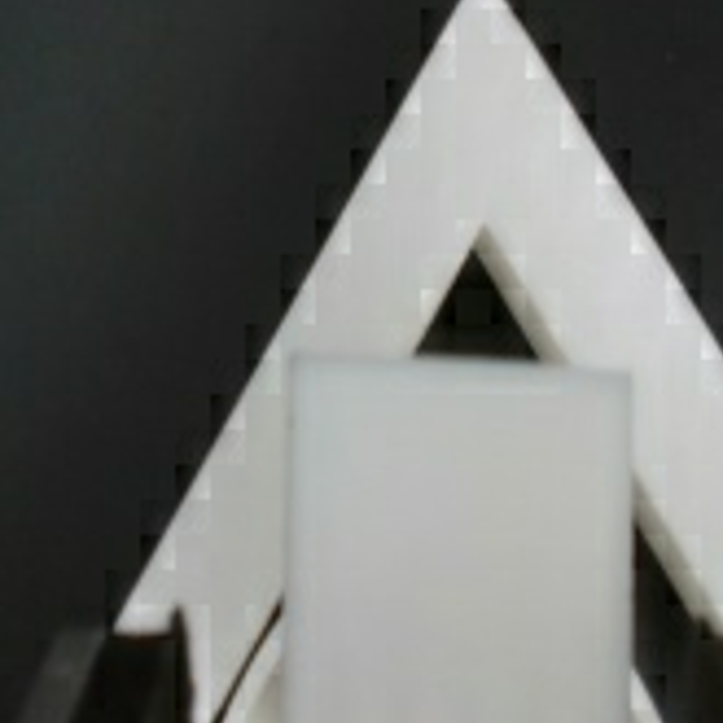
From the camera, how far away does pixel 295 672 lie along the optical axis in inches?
2.89

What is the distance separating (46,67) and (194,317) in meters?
0.050

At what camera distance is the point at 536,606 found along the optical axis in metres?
0.072

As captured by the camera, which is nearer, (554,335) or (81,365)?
(554,335)

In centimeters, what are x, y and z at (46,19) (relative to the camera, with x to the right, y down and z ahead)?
(-7.6, -4.6, 16.9)

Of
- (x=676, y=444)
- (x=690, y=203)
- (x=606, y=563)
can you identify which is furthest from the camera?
(x=690, y=203)

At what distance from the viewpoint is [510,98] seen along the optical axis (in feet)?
0.429

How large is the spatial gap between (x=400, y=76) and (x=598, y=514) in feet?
0.338

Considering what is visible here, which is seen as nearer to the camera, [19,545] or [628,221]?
[628,221]

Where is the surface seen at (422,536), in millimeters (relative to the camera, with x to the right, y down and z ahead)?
(6, 10, 72)

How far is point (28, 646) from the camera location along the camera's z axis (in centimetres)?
16.9

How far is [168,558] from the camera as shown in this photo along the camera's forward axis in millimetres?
136

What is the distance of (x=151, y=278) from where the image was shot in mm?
167

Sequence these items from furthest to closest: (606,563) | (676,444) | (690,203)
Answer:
1. (690,203)
2. (676,444)
3. (606,563)

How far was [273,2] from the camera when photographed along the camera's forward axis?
16.5cm

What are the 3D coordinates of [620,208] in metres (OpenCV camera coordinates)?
(0.049, -0.016, 0.128)

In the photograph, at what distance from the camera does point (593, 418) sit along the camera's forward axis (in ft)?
0.234

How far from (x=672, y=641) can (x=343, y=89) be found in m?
0.104

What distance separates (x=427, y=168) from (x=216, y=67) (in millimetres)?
61

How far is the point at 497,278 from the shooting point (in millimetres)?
141

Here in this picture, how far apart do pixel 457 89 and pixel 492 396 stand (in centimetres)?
6.8

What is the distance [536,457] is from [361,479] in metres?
0.018
